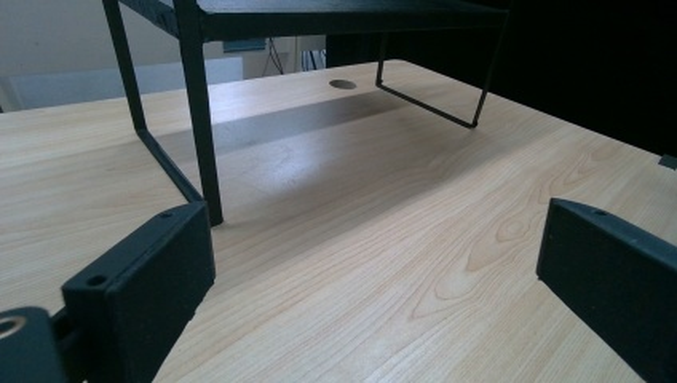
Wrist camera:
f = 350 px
Which is nearest the camera out of the spot at pixel 449,302 and the spot at pixel 521,128?
the spot at pixel 449,302
Give me the range from the camera to the spot at pixel 45,138. No need to be exact.
18 in
Give me the range from the camera to the spot at pixel 391,184. No need to be exact.
18 in
Who's closer to the camera, the spot at pixel 548,147 or the spot at pixel 323,248?
the spot at pixel 323,248
Can you tell how far the spot at pixel 222,153 is from the camera? No need to be exact.
19 in
